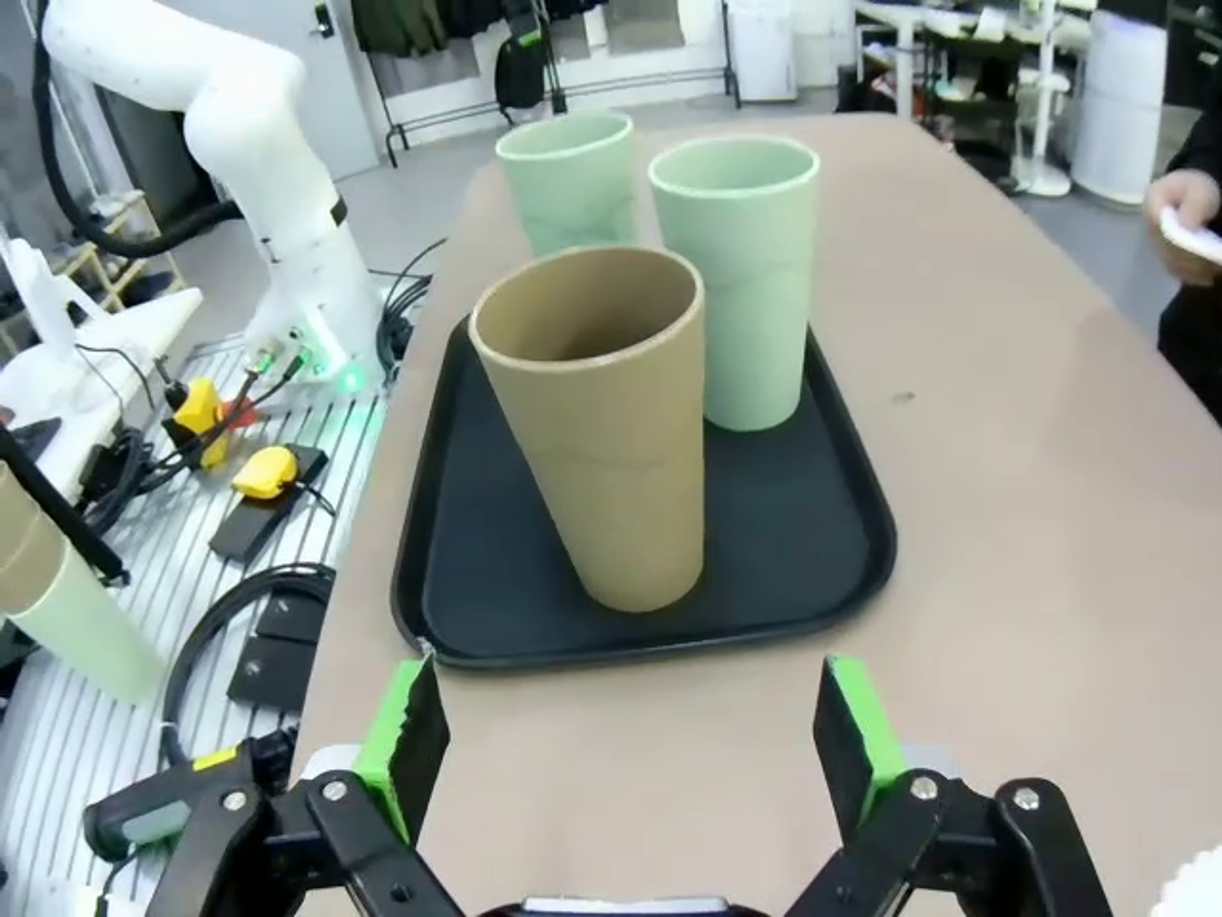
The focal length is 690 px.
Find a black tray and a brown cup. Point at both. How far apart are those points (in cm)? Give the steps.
Black tray: pixel (799, 543), depth ≈ 34.6 cm
Brown cup: pixel (587, 339), depth ≈ 29.4 cm
Gap across the image ≈ 14.1 cm
Depth gap = 34.6 − 29.4 = 5.2 cm
Straight-line distance = √(gap across the image² + depth gap²) = √(14.1² + 5.2²) = 15.0 cm
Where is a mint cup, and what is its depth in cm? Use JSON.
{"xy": [736, 199], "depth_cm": 29.3}
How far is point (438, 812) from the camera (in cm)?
28.0
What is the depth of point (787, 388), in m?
0.393
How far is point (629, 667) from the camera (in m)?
0.320
